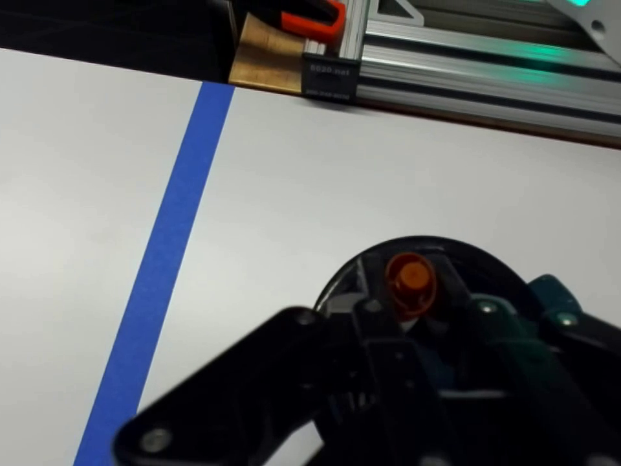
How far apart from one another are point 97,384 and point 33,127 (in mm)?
180

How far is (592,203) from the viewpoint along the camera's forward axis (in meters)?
0.311

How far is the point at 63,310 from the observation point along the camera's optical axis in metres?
0.275

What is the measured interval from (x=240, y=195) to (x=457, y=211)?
14.1cm

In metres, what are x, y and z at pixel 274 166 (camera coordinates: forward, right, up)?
(0.316, -0.024, 0.044)

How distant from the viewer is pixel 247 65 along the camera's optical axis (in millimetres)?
348

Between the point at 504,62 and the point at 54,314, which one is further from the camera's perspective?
the point at 504,62

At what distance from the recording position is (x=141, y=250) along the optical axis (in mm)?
291

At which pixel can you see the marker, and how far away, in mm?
(414, 278), 148 mm

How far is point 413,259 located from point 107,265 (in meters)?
0.203

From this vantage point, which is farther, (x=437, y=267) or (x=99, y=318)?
(x=99, y=318)

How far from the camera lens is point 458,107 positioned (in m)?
0.324

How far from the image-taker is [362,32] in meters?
0.311

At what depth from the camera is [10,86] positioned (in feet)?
1.100

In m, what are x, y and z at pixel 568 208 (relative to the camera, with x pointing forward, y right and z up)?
(0.309, 0.169, 0.016)

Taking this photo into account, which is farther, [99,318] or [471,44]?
[471,44]

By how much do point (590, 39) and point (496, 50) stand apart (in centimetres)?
7.4

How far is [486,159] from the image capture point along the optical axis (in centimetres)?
32.1
